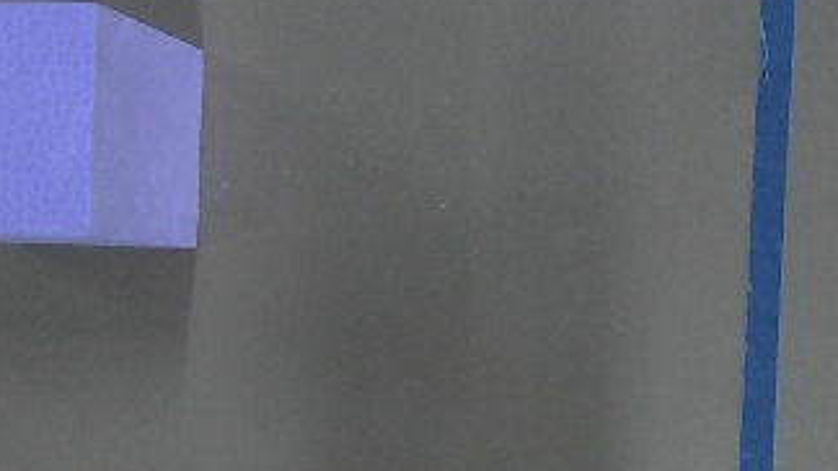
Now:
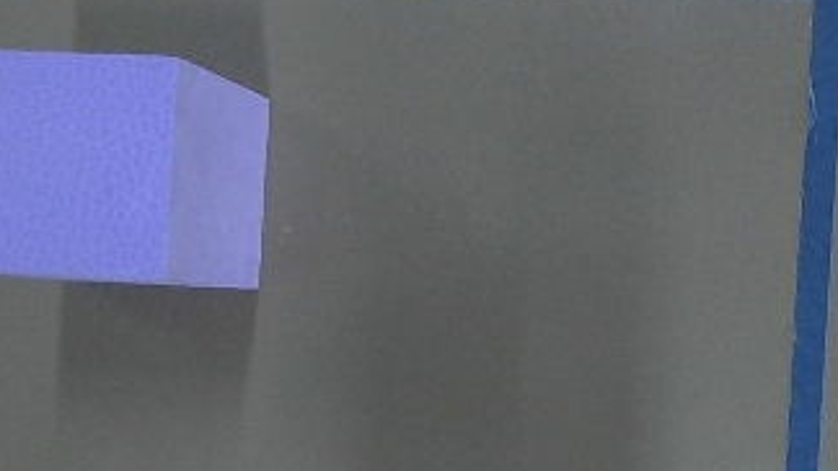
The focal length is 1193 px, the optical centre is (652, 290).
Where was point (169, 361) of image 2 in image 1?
[107, 323]
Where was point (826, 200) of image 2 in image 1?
[780, 146]
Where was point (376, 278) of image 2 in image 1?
[318, 234]
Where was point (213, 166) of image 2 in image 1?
[141, 119]
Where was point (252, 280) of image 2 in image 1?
[189, 239]
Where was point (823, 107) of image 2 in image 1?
[776, 50]
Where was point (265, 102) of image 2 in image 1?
[198, 54]
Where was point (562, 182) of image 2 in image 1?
[508, 132]
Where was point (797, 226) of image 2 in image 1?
[751, 173]
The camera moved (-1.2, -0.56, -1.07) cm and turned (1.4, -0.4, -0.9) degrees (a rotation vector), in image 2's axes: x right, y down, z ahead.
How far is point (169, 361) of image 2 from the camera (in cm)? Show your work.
Match in image 1: (107, 323)
Lens distortion: small
With the camera's turn undone = (107, 323) rotated by (-1.4, 0.4, 0.9) degrees = (116, 344)
Disparity in x = 116 - 169 = -53 px
Pixels from centre = 116 - 652 = -536 px
Depth = (focal length * move right - pixels from centre * move ahead) / disparity = (1193 * (-1.2) - (-536) * (-1.07)) / (-53) = (-1431.6 - 573.52) / (-53) = -2005.12 / (-53) = 37.8 cm
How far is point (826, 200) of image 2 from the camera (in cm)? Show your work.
Match in image 1: (780, 146)
Lens distortion: small
With the camera's turn undone = (780, 146) rotated by (-1.4, 0.4, 0.9) degrees = (790, 177)
Disparity in x = 790 - 826 = -36 px
Pixels from centre = 790 - 652 = 138 px
Depth = (focal length * move right - pixels from centre * move ahead) / disparity = (1193 * (-1.2) - 138 * (-1.07)) / (-36) = (-1431.6 - (-147.66)) / (-36) = -1283.94 / (-36) = 35.7 cm
